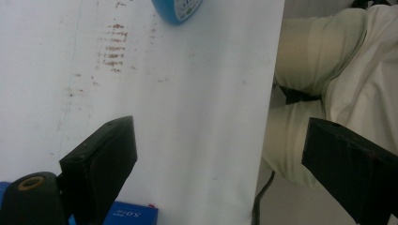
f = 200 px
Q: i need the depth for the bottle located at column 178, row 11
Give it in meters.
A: around 0.259 m
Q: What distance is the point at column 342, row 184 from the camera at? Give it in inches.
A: around 2.8 in
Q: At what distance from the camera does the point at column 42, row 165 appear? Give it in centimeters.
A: around 31.1 cm
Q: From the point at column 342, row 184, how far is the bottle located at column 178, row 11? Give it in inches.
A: around 10.0 in
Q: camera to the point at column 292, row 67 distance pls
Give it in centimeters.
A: around 43.4 cm
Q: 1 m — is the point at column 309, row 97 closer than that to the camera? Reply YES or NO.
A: YES
